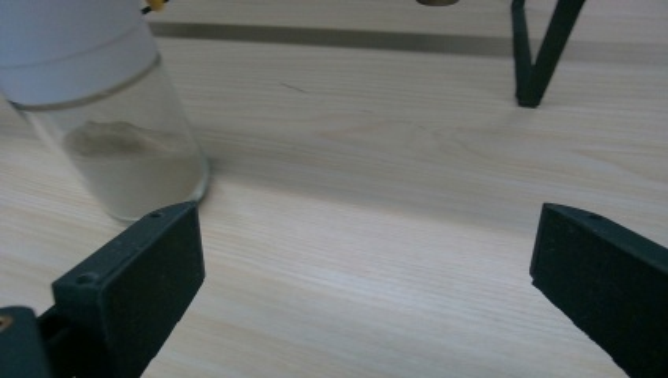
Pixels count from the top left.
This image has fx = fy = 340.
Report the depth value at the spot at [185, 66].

40.6 centimetres

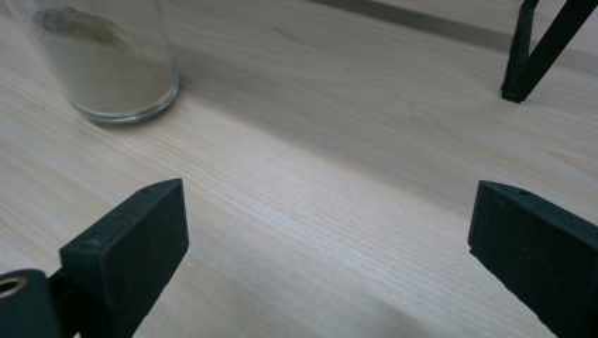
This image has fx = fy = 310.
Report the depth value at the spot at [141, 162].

20.2 centimetres

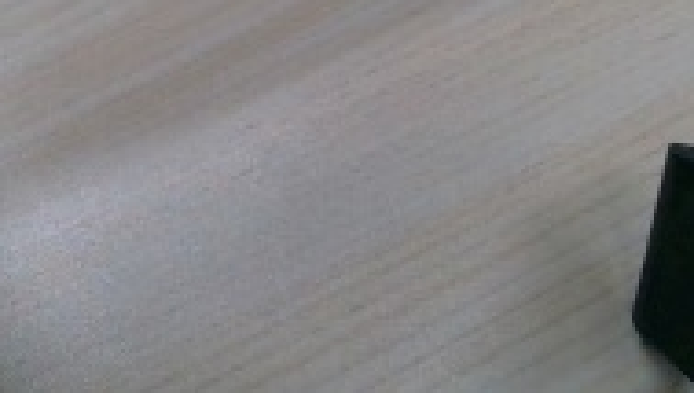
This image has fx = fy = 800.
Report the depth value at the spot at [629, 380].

14.1 centimetres

